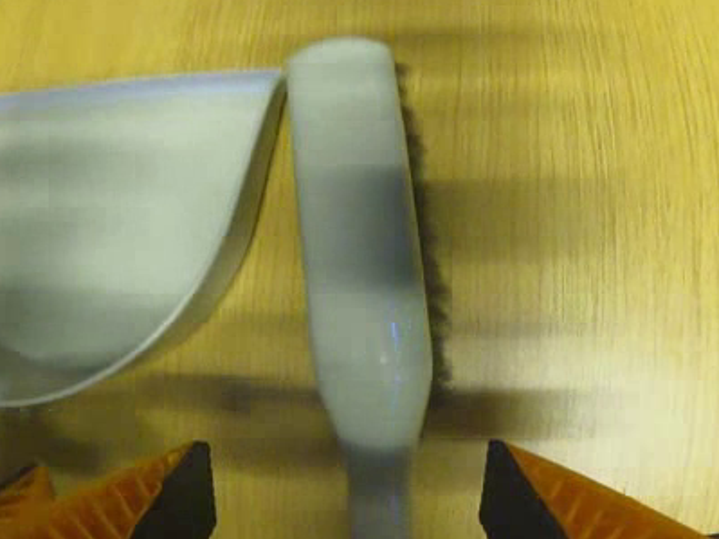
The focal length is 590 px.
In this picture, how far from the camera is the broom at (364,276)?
In camera coordinates, the broom at (364,276) has a depth of 16.9 centimetres.
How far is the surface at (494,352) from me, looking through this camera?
The surface at (494,352) is at a depth of 19.0 centimetres.
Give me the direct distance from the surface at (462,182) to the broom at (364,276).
The distance separating the surface at (462,182) and the broom at (364,276) is roughly 5.8 centimetres.
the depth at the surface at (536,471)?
In camera coordinates, the surface at (536,471) has a depth of 12.5 centimetres.
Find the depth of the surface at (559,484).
In this image, the depth of the surface at (559,484) is roughly 11.9 centimetres.
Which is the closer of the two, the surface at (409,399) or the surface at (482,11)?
Between the surface at (409,399) and the surface at (482,11), the one more in the foreground is the surface at (409,399).
